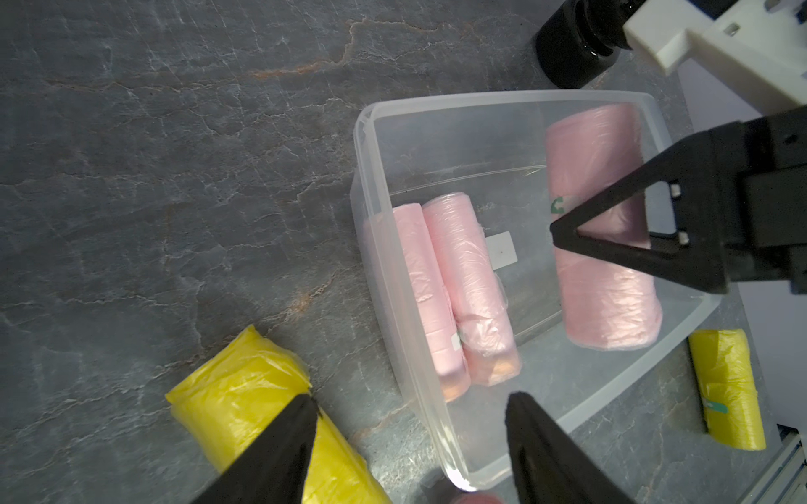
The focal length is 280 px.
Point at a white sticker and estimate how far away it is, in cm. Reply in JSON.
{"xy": [500, 242], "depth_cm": 28.4}
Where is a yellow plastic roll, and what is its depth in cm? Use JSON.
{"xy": [721, 354], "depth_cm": 34.9}
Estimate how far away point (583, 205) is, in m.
0.153
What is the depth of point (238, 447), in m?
0.139
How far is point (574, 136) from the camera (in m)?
0.158
